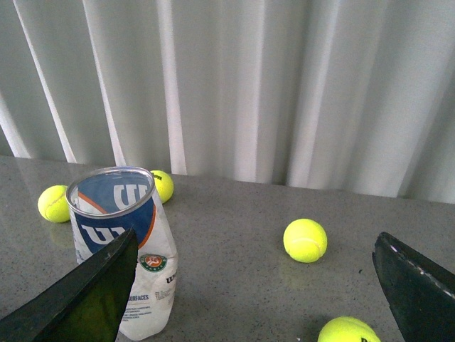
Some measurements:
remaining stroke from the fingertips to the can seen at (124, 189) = 13.2 cm
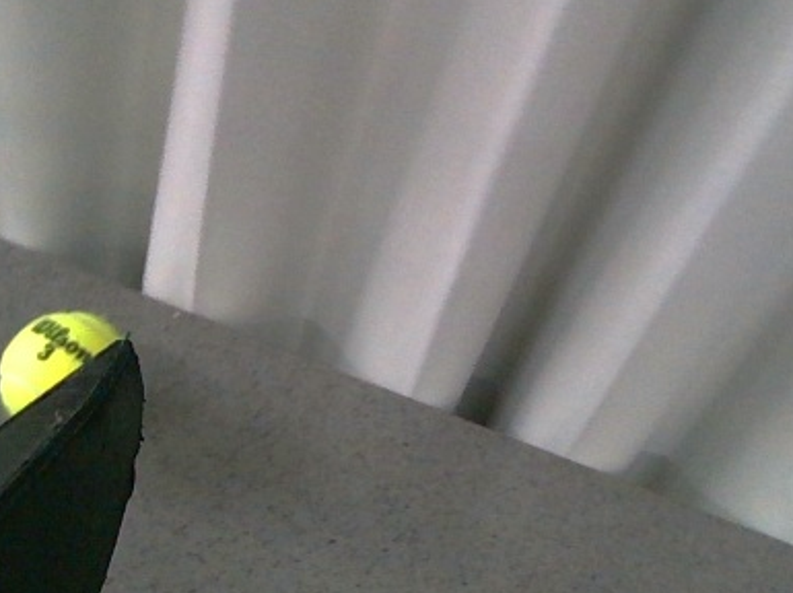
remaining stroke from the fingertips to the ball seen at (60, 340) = 28.6 cm
